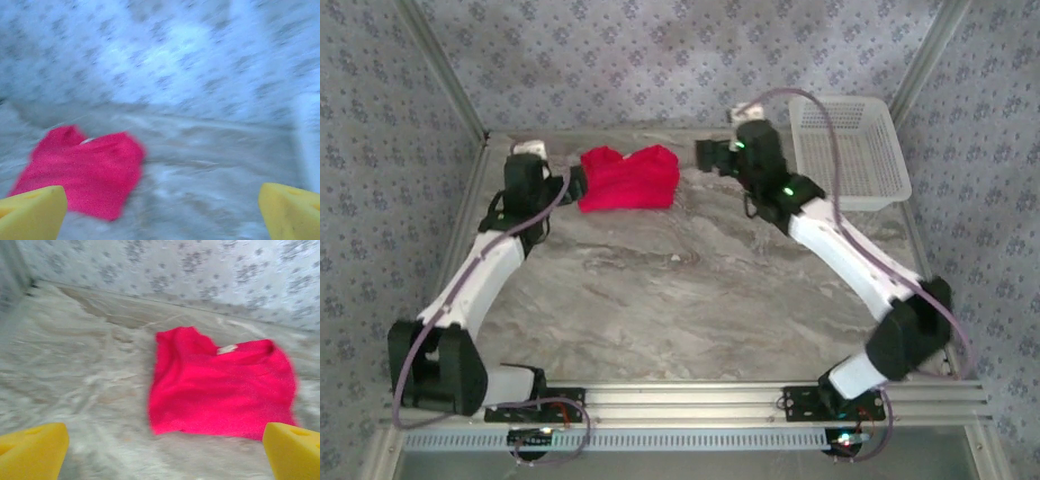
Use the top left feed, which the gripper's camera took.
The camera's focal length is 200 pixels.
From the end effector fingertips to the shirt at pixel column 85, row 170 it is 34.4 cm.
